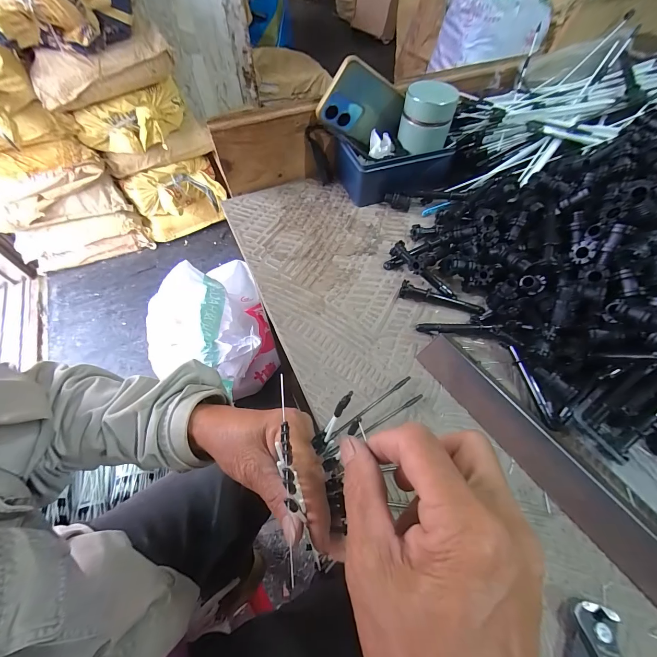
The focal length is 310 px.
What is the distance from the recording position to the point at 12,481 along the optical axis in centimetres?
23.4

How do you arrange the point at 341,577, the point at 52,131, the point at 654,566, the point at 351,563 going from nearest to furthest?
1. the point at 351,563
2. the point at 654,566
3. the point at 341,577
4. the point at 52,131

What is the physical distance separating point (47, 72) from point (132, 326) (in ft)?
2.886

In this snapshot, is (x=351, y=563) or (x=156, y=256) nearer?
(x=351, y=563)

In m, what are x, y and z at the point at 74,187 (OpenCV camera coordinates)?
(-1.001, -0.555, 1.235)

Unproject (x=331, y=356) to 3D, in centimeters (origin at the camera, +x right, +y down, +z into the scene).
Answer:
(0.3, 2.9, 32.3)

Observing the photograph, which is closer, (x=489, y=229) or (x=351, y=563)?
(x=351, y=563)

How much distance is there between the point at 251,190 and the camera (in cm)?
46.6

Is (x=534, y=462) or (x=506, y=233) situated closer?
(x=534, y=462)

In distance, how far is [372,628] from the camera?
0.347 feet

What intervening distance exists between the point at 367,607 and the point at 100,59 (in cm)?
159.5

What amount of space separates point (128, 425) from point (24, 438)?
77mm

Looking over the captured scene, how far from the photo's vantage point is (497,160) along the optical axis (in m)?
0.434

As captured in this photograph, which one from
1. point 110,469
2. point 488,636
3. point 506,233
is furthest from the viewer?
point 110,469

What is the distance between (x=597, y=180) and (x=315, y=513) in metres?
0.434

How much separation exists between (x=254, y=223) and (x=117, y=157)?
1.299 metres

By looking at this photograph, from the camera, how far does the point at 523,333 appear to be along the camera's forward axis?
315 mm

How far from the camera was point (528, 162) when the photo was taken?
0.421 meters

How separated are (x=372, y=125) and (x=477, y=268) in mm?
254

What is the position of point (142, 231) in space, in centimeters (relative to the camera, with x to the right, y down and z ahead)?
(-89.7, -46.7, 150.9)

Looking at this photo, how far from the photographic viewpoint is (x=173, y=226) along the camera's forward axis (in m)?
1.547

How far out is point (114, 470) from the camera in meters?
0.828

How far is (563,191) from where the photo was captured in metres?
0.357
